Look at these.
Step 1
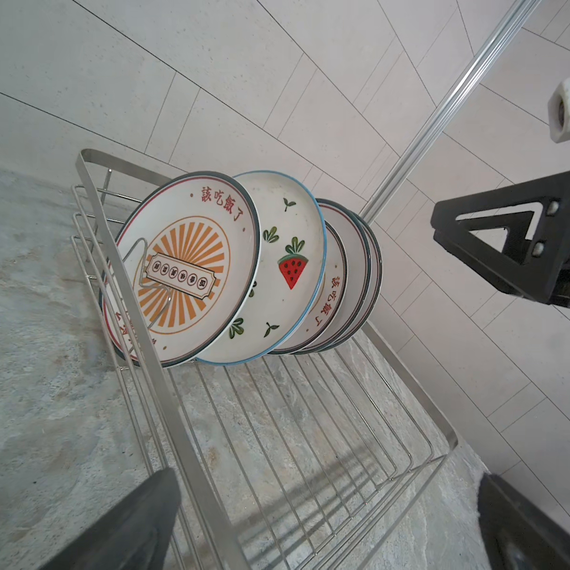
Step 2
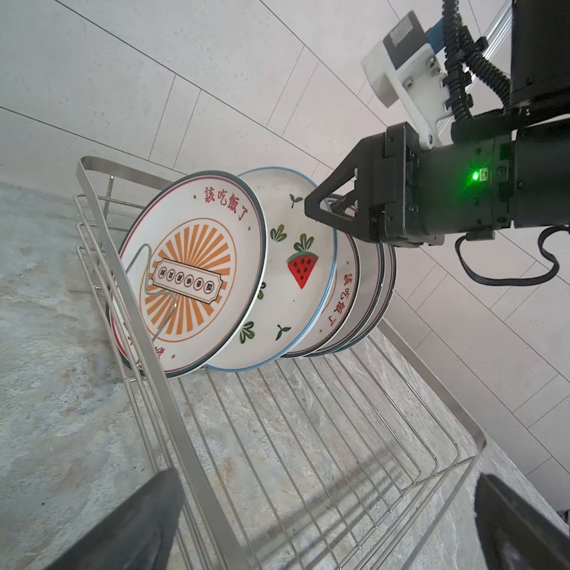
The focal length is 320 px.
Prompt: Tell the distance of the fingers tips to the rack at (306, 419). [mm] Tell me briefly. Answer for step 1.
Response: Around 327 mm, I'd say.

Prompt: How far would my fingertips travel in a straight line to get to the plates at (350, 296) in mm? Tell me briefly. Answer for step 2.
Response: Looks like 276 mm.

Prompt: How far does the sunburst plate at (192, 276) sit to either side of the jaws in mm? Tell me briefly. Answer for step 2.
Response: Best guess: 119 mm to the left.

